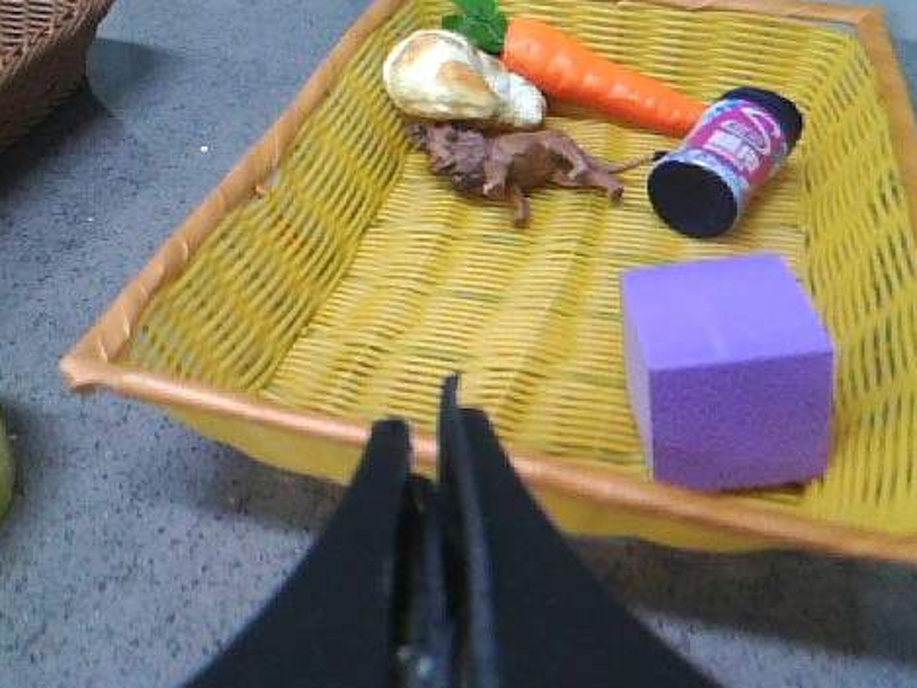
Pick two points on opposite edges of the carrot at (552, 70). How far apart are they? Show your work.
True size ≈ 3.5 cm
Edges: (542, 89), (571, 36)
Apparent size = sqrt((571 - 542)^2 + (89 - 36)^2) = 60 px
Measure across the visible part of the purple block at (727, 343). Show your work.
True size ≈ 8.1 cm
Edges: (718, 260), (744, 487)
Apparent size = sqrt((744 - 718)^2 + (487 - 260)^2) = 228 px
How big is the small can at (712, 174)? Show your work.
True size ≈ 8.7 cm
Edges: (667, 224), (784, 97)
Apparent size = sqrt((784 - 667)^2 + (224 - 97)^2) = 173 px
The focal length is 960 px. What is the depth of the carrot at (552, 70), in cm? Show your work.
Depth = focal length * true size / apparent size = 960 * 3.5 / 60 = 56.0 cm
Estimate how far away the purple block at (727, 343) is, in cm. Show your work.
Depth = focal length * true size / apparent size = 960 * 8.1 / 228 = 34.1 cm
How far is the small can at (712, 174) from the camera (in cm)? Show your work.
Depth = focal length * true size / apparent size = 960 * 8.7 / 173 = 48.3 cm
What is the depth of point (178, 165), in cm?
56.2
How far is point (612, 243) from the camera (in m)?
0.49
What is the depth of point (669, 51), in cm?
58.1
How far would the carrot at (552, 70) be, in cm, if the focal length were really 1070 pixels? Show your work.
Depth = focal length * true size / apparent size = 1070 * 3.5 / 60 = 62.4 cm
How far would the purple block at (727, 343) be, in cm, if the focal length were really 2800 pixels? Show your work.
Depth = focal length * true size / apparent size = 2800 * 8.1 / 228 = 99.5 cm
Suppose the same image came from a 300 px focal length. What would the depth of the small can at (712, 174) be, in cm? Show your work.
Depth = focal length * true size / apparent size = 300 * 8.7 / 173 = 15.1 cm
